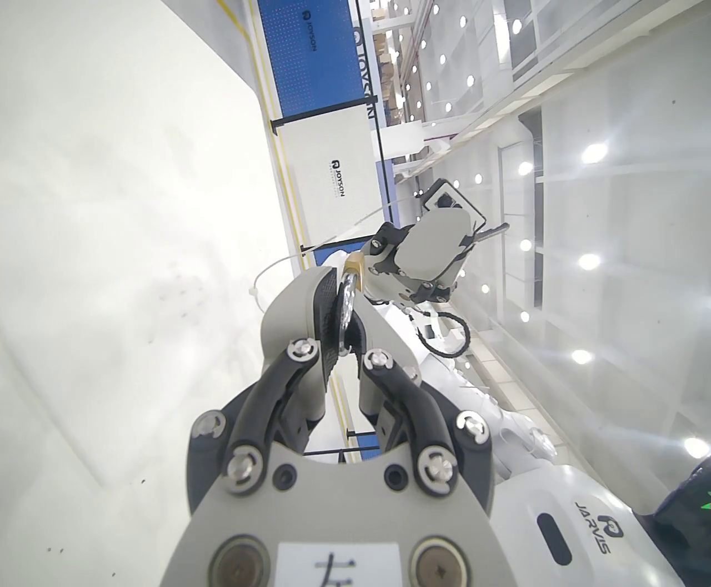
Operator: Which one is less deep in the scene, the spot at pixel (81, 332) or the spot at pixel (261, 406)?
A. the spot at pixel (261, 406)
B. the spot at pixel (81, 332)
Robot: A
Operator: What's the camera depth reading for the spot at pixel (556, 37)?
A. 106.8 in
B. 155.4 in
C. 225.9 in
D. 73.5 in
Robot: B
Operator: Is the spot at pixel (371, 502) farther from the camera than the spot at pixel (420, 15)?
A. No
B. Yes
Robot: A
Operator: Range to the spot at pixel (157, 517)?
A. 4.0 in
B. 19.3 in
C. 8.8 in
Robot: C
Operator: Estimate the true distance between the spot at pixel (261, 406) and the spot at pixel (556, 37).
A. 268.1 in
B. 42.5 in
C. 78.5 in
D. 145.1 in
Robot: A
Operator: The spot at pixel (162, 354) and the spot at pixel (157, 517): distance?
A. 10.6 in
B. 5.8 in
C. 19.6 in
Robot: B
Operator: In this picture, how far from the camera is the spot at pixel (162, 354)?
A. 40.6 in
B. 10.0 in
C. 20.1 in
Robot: B
